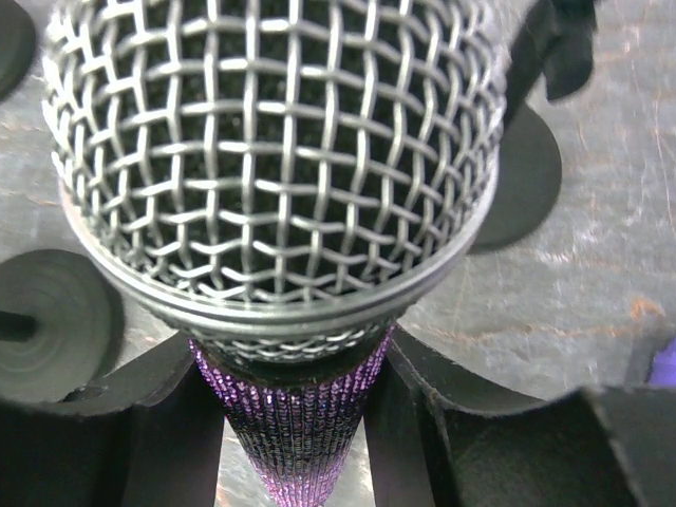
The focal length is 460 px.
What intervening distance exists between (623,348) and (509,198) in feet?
0.361

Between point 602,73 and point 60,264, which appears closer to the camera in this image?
point 60,264

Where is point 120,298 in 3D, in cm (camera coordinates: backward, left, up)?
(-28.8, 14.2, -2.9)

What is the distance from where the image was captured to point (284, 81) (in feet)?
0.160

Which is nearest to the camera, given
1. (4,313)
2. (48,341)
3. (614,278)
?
(4,313)

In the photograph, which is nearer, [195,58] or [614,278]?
[195,58]

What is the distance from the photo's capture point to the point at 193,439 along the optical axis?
3.51 inches

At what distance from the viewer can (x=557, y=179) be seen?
29.3 centimetres

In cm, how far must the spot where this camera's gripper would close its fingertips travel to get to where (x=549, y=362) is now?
19.7

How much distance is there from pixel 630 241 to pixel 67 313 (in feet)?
1.163

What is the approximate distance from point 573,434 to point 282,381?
52mm

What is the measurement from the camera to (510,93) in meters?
0.221

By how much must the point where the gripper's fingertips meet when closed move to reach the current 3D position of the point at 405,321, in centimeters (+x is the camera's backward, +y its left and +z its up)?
(-13.8, -5.5, -2.5)

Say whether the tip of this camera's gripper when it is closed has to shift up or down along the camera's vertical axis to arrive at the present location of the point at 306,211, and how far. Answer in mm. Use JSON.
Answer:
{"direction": "up", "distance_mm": 22}

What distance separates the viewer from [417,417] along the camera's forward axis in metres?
0.076

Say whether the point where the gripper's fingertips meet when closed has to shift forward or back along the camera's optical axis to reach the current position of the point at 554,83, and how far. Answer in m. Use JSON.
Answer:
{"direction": "forward", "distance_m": 0.023}

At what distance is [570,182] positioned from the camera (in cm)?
30.9

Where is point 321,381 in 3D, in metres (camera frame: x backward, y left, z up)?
(-0.086, 0.003, -0.024)

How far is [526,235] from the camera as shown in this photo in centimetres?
28.9

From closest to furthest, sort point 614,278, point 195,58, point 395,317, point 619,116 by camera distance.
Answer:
point 195,58, point 395,317, point 614,278, point 619,116

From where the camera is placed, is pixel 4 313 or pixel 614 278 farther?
pixel 614 278

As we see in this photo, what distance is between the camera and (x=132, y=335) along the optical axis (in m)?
0.283

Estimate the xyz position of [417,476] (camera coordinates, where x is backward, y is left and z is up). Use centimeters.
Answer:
(-7.7, -1.3, -3.7)

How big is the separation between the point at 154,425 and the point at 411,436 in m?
0.043

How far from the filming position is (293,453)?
120 millimetres

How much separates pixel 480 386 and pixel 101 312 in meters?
0.258
